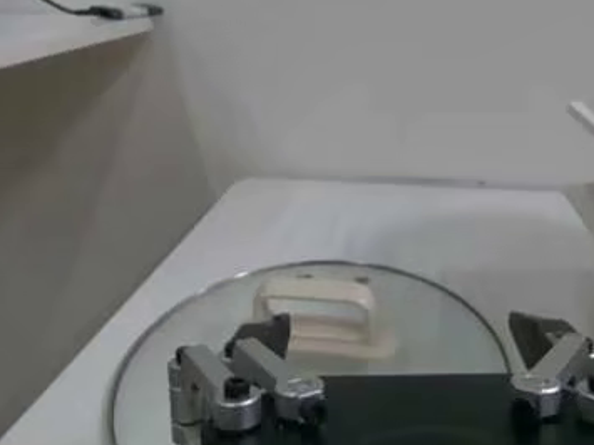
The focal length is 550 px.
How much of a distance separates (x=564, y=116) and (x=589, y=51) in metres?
0.081

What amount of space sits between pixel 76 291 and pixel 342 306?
65.0cm

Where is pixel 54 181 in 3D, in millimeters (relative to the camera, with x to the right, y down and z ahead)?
(-344, -60, 839)

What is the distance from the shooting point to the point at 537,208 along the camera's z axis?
0.620 m

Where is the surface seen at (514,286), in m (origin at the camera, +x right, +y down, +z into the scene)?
(0.200, 0.059, 0.486)

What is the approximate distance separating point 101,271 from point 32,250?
110mm

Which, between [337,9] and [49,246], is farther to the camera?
[49,246]

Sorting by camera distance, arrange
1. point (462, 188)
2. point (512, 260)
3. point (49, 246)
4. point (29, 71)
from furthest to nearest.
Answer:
point (49, 246)
point (29, 71)
point (462, 188)
point (512, 260)

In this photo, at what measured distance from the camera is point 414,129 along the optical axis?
679 millimetres

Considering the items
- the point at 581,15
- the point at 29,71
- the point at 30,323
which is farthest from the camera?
the point at 30,323

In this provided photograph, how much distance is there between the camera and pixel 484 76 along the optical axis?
2.060ft

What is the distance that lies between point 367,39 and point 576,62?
0.248 meters

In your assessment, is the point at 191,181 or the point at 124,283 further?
the point at 124,283

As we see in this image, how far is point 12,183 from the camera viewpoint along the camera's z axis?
33.74 inches

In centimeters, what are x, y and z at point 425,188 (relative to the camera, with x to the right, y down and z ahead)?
(16.7, -4.4, 69.5)

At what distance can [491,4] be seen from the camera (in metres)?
0.590

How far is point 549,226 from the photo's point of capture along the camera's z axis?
1.905 ft

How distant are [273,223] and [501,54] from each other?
0.331 meters

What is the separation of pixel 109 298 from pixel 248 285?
0.472 m

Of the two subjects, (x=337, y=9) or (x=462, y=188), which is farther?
(x=462, y=188)

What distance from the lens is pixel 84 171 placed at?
2.692 feet

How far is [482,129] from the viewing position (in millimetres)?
657

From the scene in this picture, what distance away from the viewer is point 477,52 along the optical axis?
618 millimetres
